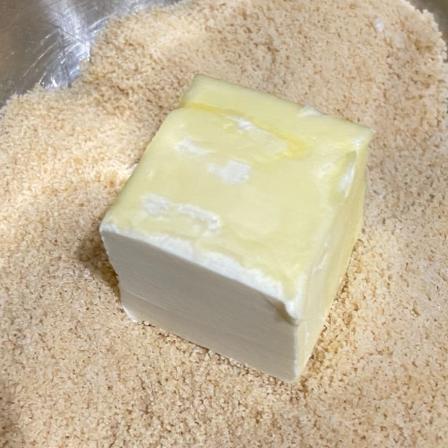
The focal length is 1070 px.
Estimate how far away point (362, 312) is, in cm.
29.7
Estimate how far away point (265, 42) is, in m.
0.336
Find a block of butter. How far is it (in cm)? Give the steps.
Position in the image: (239, 223)
Opposite edges: (207, 346), (274, 97)
Size in pixels = √((274 − 207)² + (346 − 97)²) = 258 px
Physical size ≈ 6.5 cm
Depth = focal length × physical size ÷ size in pixels = 1070 × 6.5 ÷ 258 = 27.0 cm
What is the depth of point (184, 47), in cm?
33.7
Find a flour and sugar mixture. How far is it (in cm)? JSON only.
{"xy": [382, 407], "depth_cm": 27.9}
